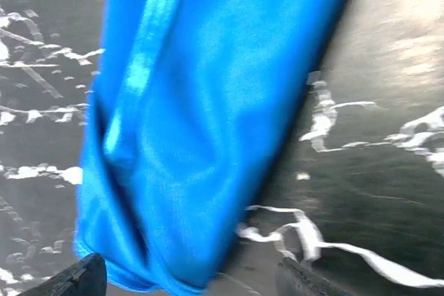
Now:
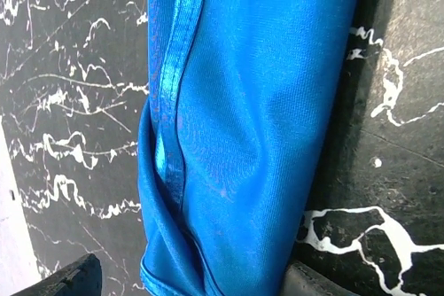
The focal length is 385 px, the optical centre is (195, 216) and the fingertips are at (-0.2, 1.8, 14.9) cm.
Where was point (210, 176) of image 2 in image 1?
[165, 168]
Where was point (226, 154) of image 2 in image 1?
[185, 153]
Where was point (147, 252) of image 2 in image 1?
[84, 225]
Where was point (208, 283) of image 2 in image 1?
[154, 261]
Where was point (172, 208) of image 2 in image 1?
[119, 190]
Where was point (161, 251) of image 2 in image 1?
[103, 227]
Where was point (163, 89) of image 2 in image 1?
[128, 84]
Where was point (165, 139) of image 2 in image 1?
[123, 128]
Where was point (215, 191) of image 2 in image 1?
[169, 182]
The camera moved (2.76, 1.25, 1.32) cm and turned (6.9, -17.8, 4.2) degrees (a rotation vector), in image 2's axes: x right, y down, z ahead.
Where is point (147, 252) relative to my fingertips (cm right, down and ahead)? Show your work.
Match in image 1: (84, 225)
Lens distortion: small
With the camera's turn undone = (84, 225) rotated by (-6.9, 17.8, -4.2) degrees = (209, 274)
Shift in x = 209 - 147 = 62 px
Pixels from centre = 209 - 195 = 14 px
Depth = (focal length * move right - pixels from centre * move ahead) / shift = (385 * 2.76 - 14 * 1.32) / 62 = (1062.6 - 18.48) / 62 = 1044.12 / 62 = 16.8 cm
Right of the camera = (x - centre x) * depth / focal length = (147 - 195) * 16.8 / 385 = -2.1 cm
Down from the camera = (y - centre y) * depth / focal length = (252 - 216) * 16.8 / 385 = 1.6 cm
Offset = (right, down, depth) - fingertips = (-2.1, 1.6, 16.8) - (-0.2, 1.8, 14.9) = (-1.9, -0.2, 1.9) cm
Is that point where the fingertips would close? maybe
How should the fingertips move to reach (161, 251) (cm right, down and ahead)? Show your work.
Match in image 1: (103, 227)
Lens distortion: small
With the camera's turn undone = (103, 227) rotated by (-6.9, 17.8, -4.2) degrees = (227, 276)
Shift in x = 227 - 161 = 66 px
Pixels from centre = 227 - 195 = 32 px
Depth = (focal length * move right - pixels from centre * move ahead) / shift = (385 * 2.76 - 32 * 1.32) / 66 = (1062.6 - 42.24) / 66 = 1020.36 / 66 = 15.5 cm
Right of the camera = (x - centre x) * depth / focal length = (161 - 195) * 15.5 / 385 = -1.4 cm
Down from the camera = (y - centre y) * depth / focal length = (251 - 216) * 15.5 / 385 = 1.4 cm
Offset = (right, down, depth) - fingertips = (-1.4, 1.4, 15.5) - (-0.2, 1.8, 14.9) = (-1.2, -0.4, 0.6) cm
Is that point where the fingertips would close? maybe
